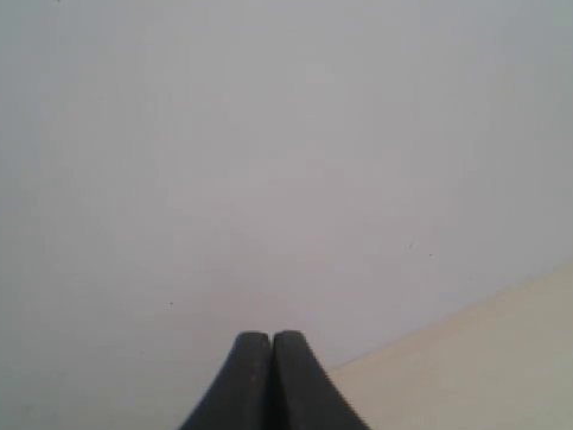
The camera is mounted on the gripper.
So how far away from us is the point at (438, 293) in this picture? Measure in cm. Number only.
67.8

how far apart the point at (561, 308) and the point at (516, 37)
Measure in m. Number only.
0.274

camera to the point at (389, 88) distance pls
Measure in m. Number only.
0.588

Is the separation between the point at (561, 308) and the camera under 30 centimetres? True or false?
False.

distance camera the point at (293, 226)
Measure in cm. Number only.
62.6

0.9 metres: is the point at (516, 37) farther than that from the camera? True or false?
False.

